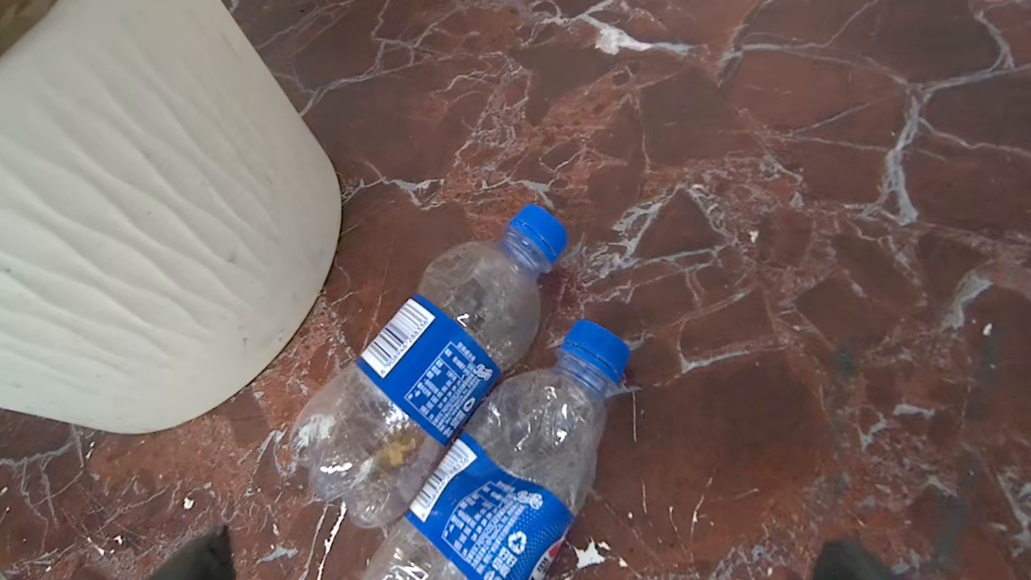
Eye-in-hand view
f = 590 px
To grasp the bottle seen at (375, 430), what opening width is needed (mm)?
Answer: 53 mm
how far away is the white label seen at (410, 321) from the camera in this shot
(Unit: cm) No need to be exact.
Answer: 27 cm
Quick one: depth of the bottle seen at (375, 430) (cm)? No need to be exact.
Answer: 25 cm
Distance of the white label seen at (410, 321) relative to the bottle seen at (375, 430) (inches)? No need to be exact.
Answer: 2 in
